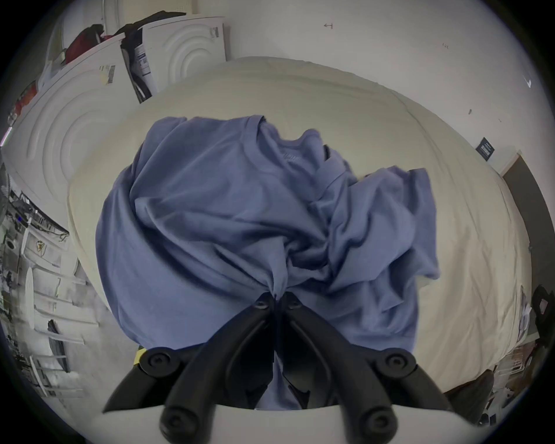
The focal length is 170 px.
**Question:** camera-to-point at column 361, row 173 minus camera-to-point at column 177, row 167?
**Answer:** That's about 33 mm.

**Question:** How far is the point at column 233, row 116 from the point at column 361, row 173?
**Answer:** ~231 mm

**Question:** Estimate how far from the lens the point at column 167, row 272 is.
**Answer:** Estimated at 120 mm.

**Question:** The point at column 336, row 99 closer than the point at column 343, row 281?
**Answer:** No

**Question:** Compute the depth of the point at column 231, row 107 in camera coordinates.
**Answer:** About 266 mm.

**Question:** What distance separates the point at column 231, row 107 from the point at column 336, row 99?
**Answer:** Looks like 241 mm.

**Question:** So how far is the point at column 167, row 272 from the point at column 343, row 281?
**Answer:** Around 151 mm, point to point.

